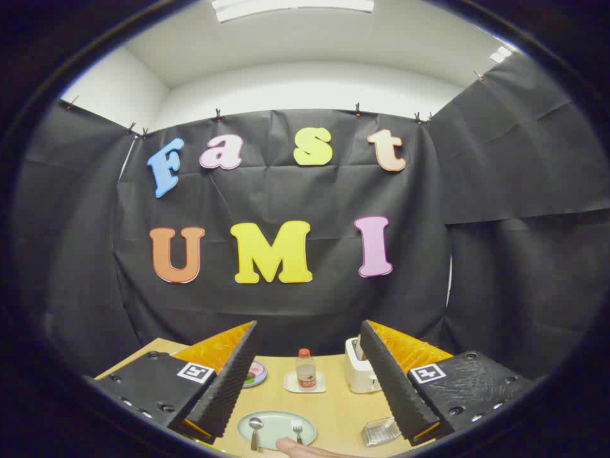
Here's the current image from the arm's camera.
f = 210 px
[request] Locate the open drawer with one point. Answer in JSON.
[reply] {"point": null}
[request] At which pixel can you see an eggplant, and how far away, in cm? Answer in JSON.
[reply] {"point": null, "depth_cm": null}
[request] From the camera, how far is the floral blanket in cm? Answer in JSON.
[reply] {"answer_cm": null}
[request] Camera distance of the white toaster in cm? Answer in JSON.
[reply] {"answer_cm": 39.9}
